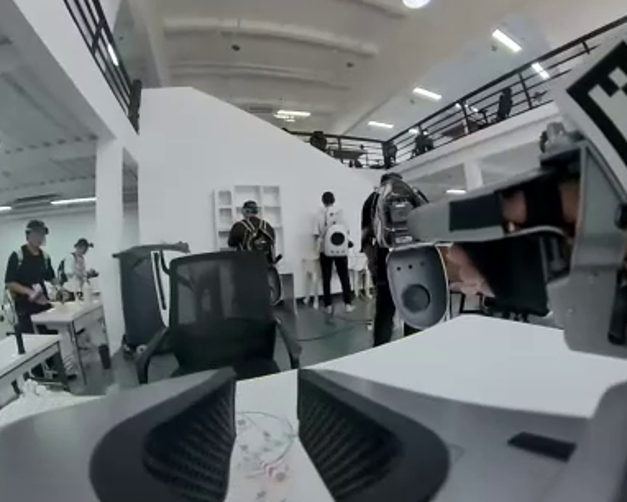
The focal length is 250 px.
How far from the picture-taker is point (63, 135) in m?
2.074

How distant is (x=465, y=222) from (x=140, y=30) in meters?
5.750

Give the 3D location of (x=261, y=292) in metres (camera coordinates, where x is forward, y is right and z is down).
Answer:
(1.168, -0.246, 0.204)

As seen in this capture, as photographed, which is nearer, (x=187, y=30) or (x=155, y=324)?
(x=155, y=324)

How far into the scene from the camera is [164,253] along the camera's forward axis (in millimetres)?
2173

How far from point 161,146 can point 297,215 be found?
2457mm

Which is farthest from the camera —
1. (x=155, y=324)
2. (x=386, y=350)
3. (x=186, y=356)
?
(x=155, y=324)

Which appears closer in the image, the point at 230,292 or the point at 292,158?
the point at 230,292

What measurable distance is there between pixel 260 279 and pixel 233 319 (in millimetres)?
229

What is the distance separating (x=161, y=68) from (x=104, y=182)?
4.372m

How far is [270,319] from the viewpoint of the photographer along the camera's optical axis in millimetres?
1137

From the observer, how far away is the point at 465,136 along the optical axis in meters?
4.618

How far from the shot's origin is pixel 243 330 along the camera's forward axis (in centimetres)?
110.3

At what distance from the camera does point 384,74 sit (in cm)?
662.4

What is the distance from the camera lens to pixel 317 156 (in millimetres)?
4267

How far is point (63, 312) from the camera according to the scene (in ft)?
5.287

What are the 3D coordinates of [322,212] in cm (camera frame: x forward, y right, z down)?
(407.0, 15.4, -63.3)

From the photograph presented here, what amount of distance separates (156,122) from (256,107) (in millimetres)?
5591

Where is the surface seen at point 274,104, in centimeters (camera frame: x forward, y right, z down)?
(802.7, -123.9, -528.4)

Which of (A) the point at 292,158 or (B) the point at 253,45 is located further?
(B) the point at 253,45

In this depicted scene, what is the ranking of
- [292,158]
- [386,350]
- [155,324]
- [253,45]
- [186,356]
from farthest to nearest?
1. [253,45]
2. [292,158]
3. [155,324]
4. [186,356]
5. [386,350]

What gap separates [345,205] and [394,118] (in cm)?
656.0

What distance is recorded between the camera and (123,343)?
2.057 metres
